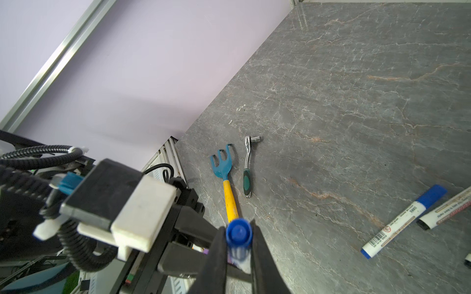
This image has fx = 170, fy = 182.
Query: Range to the blue cap at column 238, row 232?
Result: 81 mm.
Query: how much to move the arm left or right and up or down so it lines up with the blue cap at column 238, row 232
Result: Right by 1 mm, up by 14 mm.
